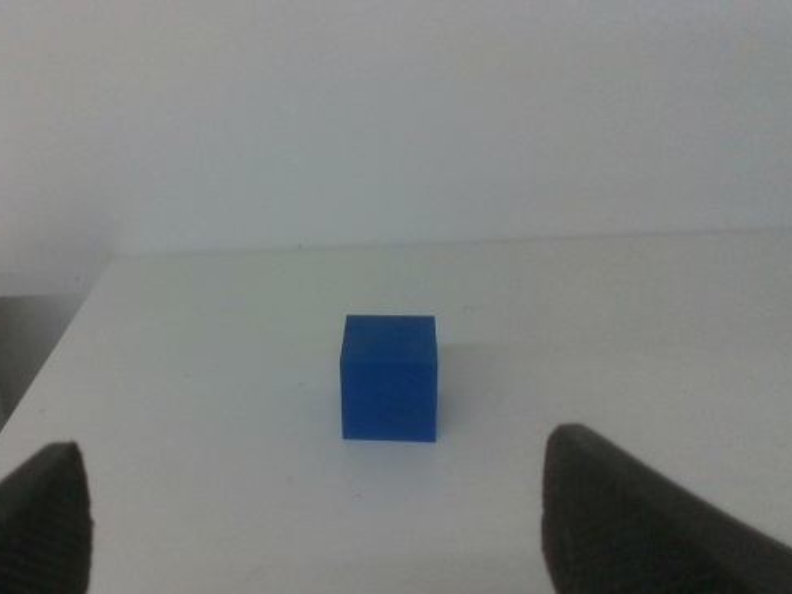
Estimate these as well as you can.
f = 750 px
Check whether the width of the blue cube at 390,378 is under 2 cm.
=> no
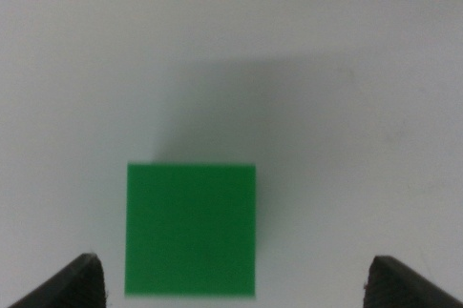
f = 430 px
Check whether the width of the green cube at 190,229 is under 3.6 cm.
=> no
